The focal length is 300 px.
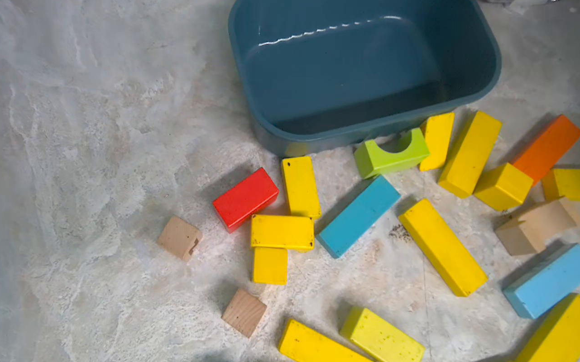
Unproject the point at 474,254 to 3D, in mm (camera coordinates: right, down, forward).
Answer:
(181, 72, 333)

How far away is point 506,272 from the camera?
334 mm

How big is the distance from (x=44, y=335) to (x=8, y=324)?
0.04 m

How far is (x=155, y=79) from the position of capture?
0.33 meters

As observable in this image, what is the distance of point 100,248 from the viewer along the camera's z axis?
26.7 centimetres

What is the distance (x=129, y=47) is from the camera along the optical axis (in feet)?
1.11

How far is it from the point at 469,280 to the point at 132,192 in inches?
13.23

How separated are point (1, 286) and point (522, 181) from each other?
0.51 metres

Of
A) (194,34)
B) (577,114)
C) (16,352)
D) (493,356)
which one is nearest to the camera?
(16,352)

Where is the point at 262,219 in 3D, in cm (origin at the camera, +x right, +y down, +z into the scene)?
(-2.7, 3.4, 27.6)

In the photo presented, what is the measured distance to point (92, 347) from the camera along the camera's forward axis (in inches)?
9.45

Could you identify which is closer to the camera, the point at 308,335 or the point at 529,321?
the point at 308,335

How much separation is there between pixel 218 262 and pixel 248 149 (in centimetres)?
11.5

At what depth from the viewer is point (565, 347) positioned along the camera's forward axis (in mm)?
305

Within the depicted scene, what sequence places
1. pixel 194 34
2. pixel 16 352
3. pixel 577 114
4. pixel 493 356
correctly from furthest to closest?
pixel 577 114, pixel 194 34, pixel 493 356, pixel 16 352

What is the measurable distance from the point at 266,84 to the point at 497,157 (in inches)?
10.29

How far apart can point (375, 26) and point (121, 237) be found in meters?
0.36

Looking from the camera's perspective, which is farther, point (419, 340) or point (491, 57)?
point (491, 57)

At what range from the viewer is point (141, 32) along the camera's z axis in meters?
0.35

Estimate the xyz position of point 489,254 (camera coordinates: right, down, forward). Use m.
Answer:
(0.197, 0.071, 0.337)

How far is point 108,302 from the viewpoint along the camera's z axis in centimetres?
25.4

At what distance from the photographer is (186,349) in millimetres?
255
